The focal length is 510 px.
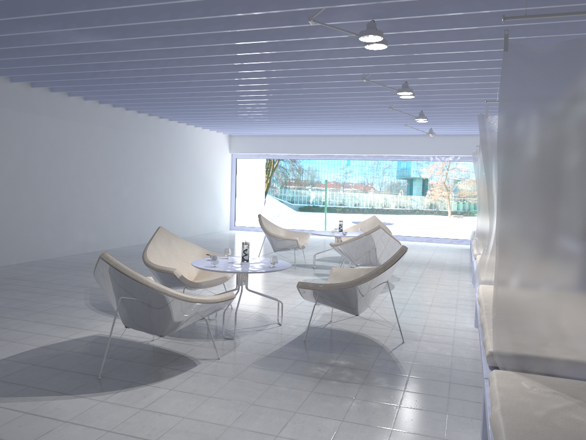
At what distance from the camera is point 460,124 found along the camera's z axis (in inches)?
378

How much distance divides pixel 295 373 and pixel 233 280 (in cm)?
319

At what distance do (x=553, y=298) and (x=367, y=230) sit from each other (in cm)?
613

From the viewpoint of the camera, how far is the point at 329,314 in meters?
4.74

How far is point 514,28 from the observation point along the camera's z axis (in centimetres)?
415

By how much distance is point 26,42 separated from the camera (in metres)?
4.90

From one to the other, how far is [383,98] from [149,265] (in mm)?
4412

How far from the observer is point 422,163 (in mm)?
13306

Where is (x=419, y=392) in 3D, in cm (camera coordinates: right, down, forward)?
(74, 101, 298)

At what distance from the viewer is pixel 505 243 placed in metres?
2.36

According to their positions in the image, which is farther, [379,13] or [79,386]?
[379,13]

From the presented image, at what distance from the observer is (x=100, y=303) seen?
488cm

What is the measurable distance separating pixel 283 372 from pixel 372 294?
0.99m

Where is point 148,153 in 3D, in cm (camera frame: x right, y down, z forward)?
(-279, -129, 980)

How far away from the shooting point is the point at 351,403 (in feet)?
9.15

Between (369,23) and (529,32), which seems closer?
(369,23)

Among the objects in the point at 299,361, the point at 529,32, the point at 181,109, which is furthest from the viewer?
the point at 181,109

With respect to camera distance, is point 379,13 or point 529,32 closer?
point 379,13

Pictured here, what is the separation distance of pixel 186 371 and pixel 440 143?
954cm

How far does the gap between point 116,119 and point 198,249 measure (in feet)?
15.8

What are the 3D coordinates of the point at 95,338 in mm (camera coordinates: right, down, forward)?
(-1473, 887, 3792)

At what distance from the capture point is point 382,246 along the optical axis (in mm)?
6262

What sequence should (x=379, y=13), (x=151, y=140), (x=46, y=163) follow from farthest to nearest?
(x=151, y=140) → (x=46, y=163) → (x=379, y=13)
